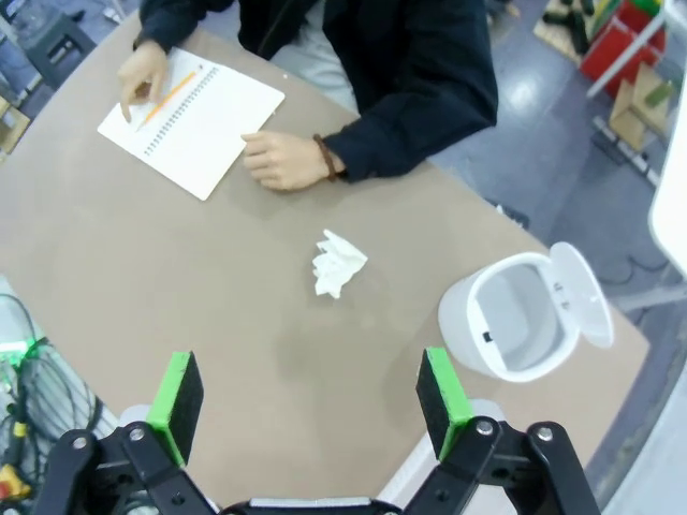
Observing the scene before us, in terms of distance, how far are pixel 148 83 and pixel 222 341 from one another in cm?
45.2

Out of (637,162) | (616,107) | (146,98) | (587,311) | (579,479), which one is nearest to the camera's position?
(579,479)

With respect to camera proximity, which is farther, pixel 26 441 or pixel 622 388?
pixel 26 441

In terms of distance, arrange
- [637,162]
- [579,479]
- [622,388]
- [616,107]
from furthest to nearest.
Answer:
[637,162], [616,107], [622,388], [579,479]

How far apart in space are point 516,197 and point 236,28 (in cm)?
151.2

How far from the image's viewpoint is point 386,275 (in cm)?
52.8

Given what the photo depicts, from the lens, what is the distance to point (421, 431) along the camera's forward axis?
493mm

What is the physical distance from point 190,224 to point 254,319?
0.557 ft

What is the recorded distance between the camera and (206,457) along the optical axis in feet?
1.603

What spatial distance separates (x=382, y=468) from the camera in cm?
48.6

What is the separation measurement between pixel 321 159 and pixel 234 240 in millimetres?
166

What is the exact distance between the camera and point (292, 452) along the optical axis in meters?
0.491

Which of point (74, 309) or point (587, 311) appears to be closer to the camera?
point (587, 311)

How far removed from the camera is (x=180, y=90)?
57.6cm

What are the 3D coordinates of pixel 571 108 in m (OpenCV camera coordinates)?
(1.108, -0.777, 1.561)

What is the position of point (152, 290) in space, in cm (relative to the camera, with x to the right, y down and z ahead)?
(-27.9, 3.1, 52.6)

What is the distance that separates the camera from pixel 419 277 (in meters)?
0.527

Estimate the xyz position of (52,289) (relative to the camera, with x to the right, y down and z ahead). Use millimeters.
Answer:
(-489, 34, 527)

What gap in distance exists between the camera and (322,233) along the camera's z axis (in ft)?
1.762

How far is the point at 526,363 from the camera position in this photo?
442 millimetres

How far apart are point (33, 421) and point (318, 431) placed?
0.661 metres

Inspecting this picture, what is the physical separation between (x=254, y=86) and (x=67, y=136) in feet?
1.234
